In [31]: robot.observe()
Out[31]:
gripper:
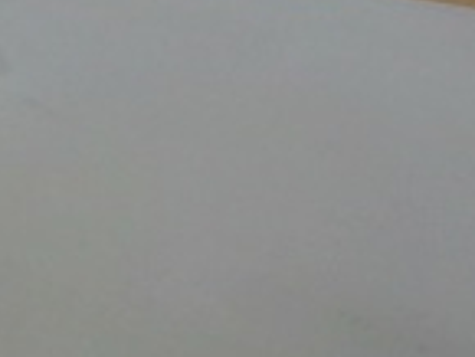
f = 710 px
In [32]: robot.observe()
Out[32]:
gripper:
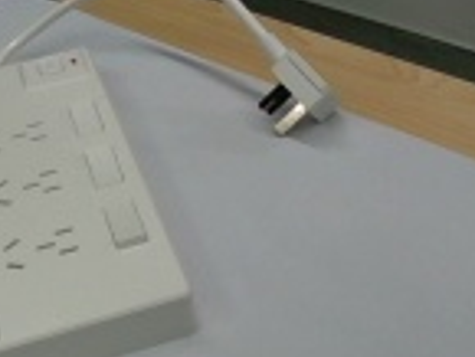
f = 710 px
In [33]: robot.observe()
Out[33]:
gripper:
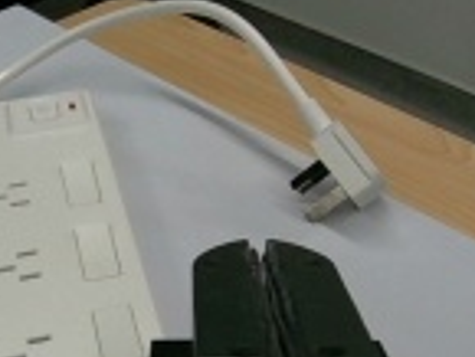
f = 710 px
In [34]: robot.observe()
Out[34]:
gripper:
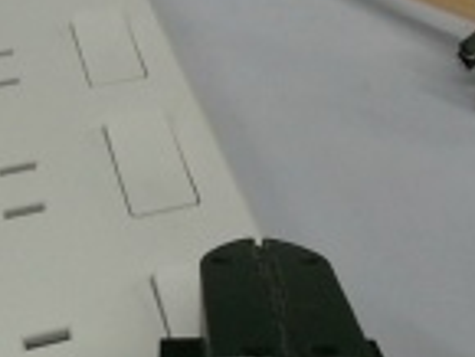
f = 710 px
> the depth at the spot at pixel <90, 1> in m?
about 0.193 meters
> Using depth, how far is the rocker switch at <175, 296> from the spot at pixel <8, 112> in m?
about 0.065 meters
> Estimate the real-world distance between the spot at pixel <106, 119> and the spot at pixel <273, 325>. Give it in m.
about 0.087 meters
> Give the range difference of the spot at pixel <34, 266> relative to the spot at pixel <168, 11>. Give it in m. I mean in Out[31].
about -0.164 meters
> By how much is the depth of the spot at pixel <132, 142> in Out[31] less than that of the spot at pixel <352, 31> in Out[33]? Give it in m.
1.225 meters
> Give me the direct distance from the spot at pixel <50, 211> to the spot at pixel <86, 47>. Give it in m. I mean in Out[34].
about 0.055 meters
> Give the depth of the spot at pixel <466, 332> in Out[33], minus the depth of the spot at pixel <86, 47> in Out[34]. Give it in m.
0.100 meters
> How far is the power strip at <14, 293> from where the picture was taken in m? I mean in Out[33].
about 0.251 meters
